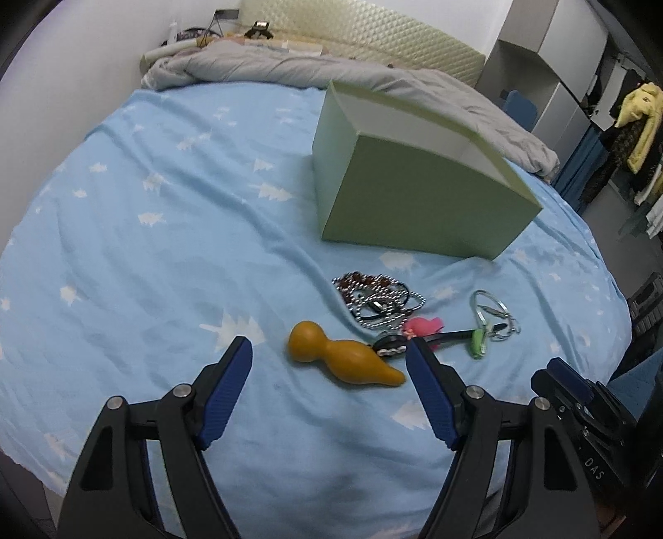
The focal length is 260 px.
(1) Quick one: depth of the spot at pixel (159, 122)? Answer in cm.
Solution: 31 centimeters
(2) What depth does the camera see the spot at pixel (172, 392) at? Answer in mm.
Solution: 67 millimeters
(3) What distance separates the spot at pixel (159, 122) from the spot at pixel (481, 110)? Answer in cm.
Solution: 118 centimeters
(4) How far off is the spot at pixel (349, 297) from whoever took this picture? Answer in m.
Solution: 0.20 meters
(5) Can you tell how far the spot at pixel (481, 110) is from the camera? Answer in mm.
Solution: 804 millimeters
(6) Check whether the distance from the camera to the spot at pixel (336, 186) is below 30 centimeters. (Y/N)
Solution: Y
